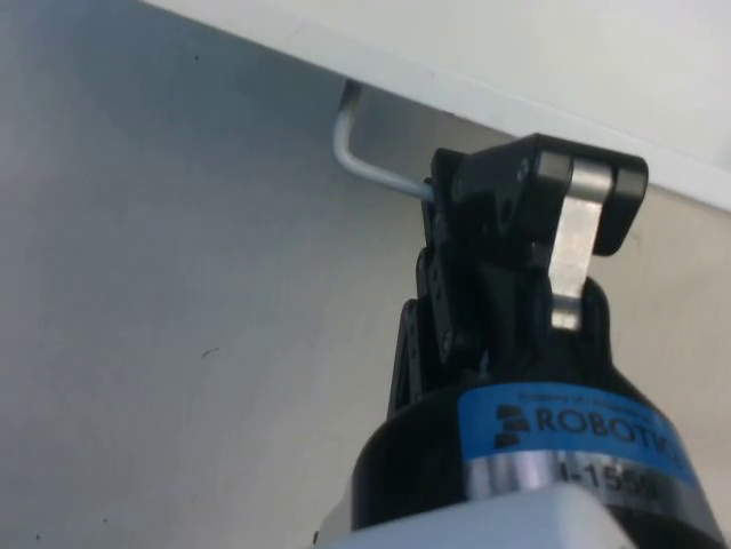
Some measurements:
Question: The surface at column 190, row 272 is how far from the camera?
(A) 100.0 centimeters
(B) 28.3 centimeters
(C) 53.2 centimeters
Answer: (C)

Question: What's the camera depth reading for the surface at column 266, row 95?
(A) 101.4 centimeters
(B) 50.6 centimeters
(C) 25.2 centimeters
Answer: (B)

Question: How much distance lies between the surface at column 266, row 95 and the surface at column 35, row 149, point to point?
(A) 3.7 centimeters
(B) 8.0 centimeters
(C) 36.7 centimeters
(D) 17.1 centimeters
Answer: (D)

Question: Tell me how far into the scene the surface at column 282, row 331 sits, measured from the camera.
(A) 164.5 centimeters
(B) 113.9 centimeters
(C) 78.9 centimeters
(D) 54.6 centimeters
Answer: (D)

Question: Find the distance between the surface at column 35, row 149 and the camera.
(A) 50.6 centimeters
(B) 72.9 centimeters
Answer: (A)

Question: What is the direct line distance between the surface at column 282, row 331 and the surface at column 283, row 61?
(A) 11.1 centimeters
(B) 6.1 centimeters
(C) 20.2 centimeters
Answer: (C)

